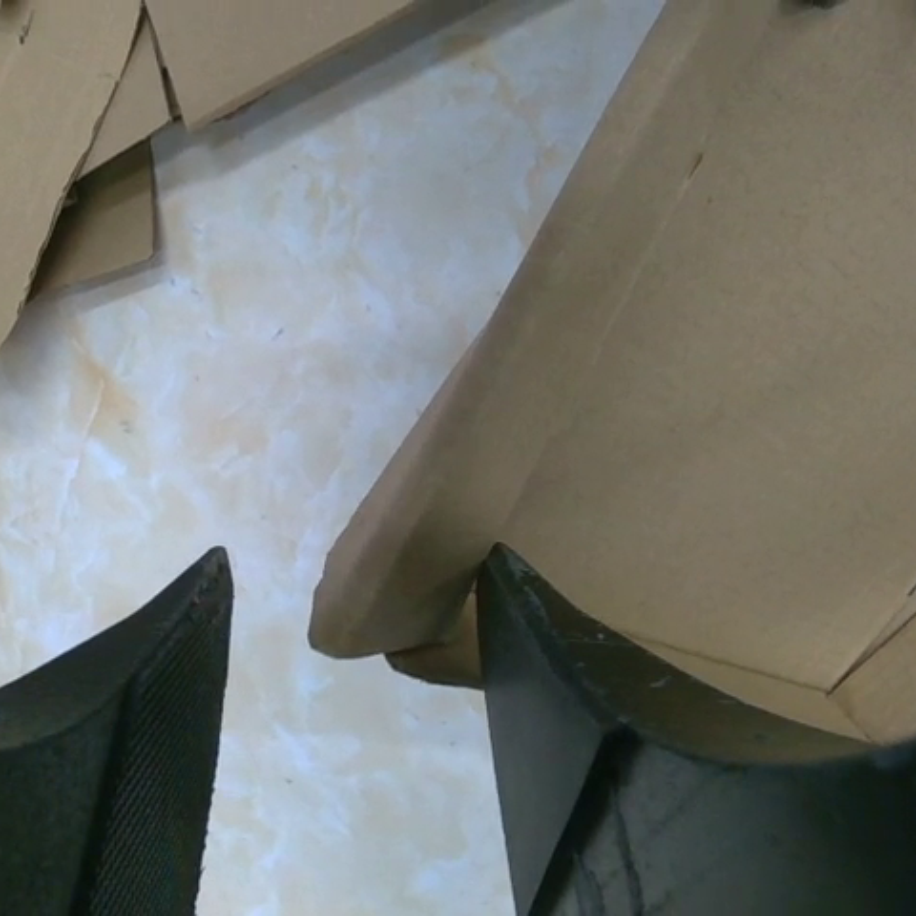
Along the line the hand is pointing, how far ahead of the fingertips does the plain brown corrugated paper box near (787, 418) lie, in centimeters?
4.4 cm in the pointing direction.

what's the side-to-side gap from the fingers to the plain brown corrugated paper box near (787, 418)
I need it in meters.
Around 0.096 m to the right.

